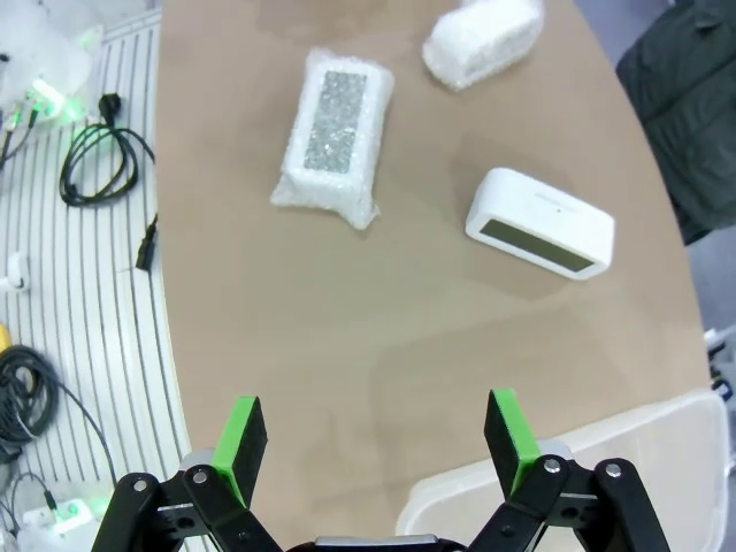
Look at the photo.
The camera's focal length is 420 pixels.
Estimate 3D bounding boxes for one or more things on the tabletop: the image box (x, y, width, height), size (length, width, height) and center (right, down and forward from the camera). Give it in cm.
white digital clock: [466, 168, 149, 111]; [13.7, 5.6, 7.2]; [15.9, -4.5, 37.6] cm
bubble wrapped package: [270, 49, 124, 181]; [16.5, 9.4, 5.7]; [-2.8, -13.4, 39.4] cm

